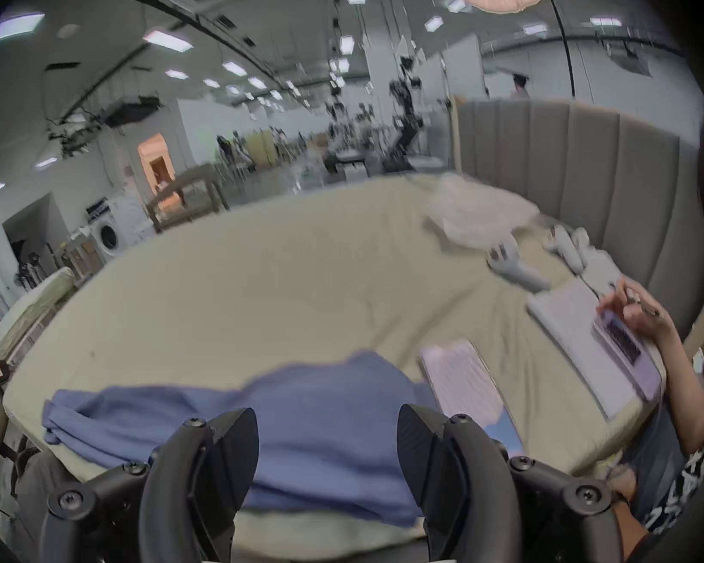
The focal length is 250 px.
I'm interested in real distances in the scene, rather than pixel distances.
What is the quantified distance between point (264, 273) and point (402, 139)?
8.496ft

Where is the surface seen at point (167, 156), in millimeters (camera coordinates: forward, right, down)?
(5437, -5468, -3991)

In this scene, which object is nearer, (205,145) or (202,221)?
(202,221)

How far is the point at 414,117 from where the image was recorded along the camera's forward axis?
7.373 feet

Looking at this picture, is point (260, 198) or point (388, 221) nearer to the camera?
point (388, 221)

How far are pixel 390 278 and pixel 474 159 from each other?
85.3cm

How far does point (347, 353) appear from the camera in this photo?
0.302 metres

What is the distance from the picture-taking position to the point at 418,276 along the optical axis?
0.420 meters

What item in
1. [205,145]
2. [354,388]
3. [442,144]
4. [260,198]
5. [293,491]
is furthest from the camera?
[205,145]

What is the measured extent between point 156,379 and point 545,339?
0.583m

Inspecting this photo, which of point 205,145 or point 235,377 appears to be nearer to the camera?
point 235,377

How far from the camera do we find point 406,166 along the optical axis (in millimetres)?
2410

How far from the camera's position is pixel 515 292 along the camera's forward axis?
1.160ft

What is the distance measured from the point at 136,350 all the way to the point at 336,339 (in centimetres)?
39.5

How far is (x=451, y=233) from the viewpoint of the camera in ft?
1.573

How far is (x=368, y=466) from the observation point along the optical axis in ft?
0.558

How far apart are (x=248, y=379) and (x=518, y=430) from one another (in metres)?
0.323

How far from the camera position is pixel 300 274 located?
47.1 cm

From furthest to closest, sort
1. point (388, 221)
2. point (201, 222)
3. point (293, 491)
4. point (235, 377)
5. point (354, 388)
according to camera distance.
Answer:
point (201, 222) → point (388, 221) → point (235, 377) → point (354, 388) → point (293, 491)

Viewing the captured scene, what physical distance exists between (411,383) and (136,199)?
12.125ft

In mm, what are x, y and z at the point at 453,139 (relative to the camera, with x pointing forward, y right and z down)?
(2922, 1441, -1997)

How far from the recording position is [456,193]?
549mm

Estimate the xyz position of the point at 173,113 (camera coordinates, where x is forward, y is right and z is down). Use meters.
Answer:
(4.713, -4.920, -5.034)
